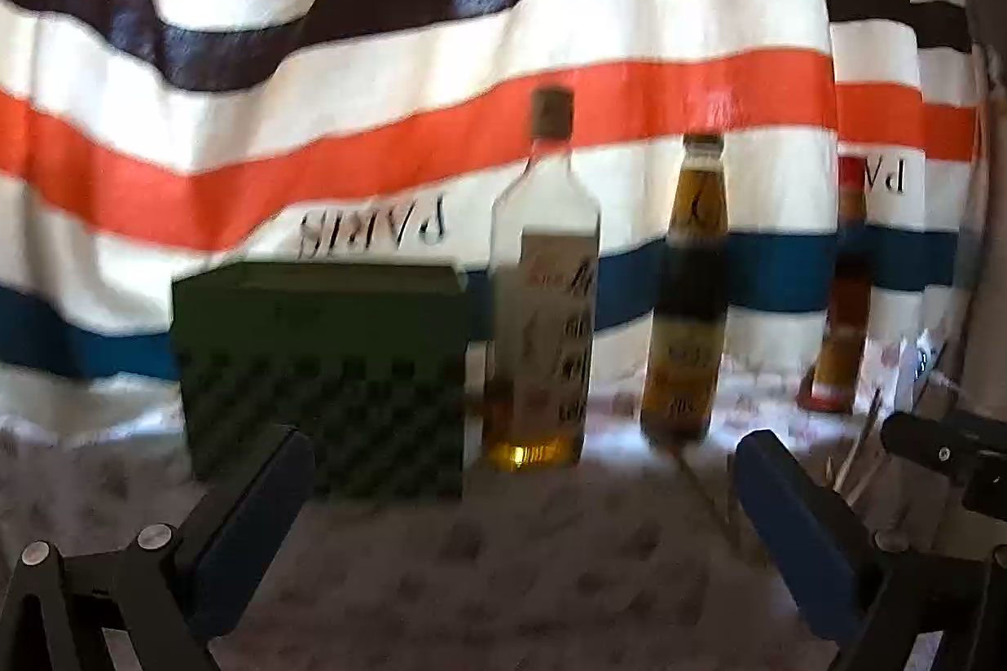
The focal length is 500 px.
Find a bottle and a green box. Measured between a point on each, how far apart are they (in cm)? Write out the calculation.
Bottle: at (547, 217), depth ≈ 30.8 cm
Green box: at (352, 353), depth ≈ 25.5 cm
Offset across the image ≈ 13.2 cm
Depth offset = 30.8 − 25.5 = 5.3 cm
Straight-line distance = √(offset across the image² + depth offset²) = √(13.2² + 5.3²) = 14.2 cm
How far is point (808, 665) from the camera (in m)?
0.251
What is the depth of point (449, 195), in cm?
35.8
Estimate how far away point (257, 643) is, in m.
0.265
